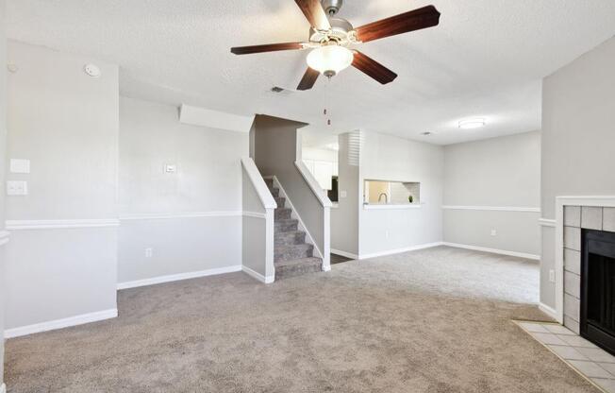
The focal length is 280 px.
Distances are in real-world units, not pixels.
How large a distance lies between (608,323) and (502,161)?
13.3ft

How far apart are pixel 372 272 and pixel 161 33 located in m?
3.73

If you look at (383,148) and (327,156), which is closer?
(383,148)

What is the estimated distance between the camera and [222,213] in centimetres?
414

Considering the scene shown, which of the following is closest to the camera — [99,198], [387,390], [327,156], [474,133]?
[387,390]

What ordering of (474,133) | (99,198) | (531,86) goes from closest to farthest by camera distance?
(99,198) → (531,86) → (474,133)

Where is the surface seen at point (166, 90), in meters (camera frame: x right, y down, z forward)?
(-1.60, -1.21, 3.21)

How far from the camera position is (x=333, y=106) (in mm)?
3771

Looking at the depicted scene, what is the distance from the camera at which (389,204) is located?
5.50 metres

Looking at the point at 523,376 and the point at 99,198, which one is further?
the point at 99,198

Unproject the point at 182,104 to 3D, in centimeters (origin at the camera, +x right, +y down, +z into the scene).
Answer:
(-160, -118, 363)

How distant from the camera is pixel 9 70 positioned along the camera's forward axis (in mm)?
2248

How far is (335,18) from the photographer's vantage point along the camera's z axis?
171 centimetres

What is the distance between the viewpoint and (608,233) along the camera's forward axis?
82.7 inches

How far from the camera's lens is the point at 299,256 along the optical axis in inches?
173

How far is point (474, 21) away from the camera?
1.92 meters

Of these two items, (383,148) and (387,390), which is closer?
(387,390)

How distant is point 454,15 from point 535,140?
4446 mm

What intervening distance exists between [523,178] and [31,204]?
22.7 ft

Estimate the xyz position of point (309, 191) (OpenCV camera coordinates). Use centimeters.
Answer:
(4, -9, 469)

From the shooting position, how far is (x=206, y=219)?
4012mm

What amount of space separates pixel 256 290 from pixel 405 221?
11.8ft

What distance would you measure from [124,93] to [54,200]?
153cm
